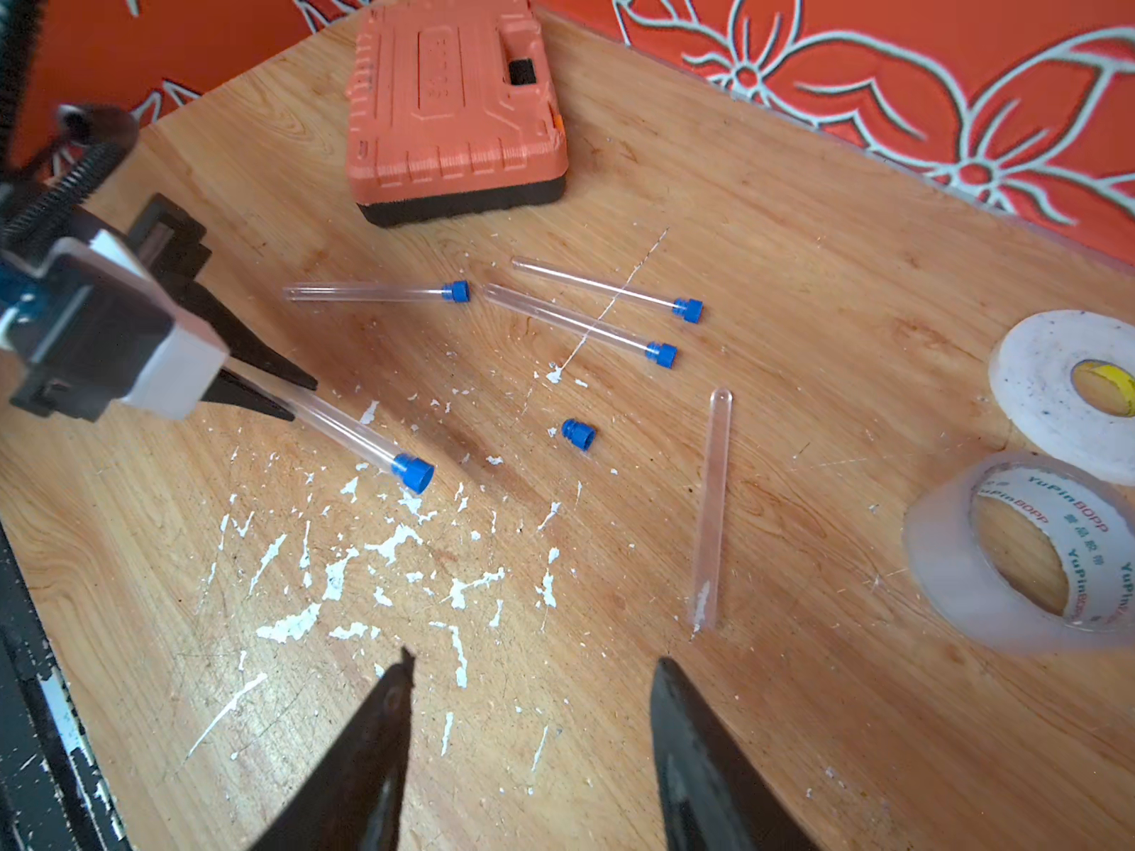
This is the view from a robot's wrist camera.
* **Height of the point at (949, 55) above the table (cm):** 6.4
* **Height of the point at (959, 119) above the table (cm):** 3.2
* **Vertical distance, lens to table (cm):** 30.3
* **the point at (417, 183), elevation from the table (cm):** 4.4
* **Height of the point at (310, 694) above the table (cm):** 0.0
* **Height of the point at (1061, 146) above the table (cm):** 3.9
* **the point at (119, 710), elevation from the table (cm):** 0.0
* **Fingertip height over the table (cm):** 19.5
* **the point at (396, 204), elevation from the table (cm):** 2.7
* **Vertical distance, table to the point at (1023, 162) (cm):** 2.3
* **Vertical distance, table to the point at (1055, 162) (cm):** 2.9
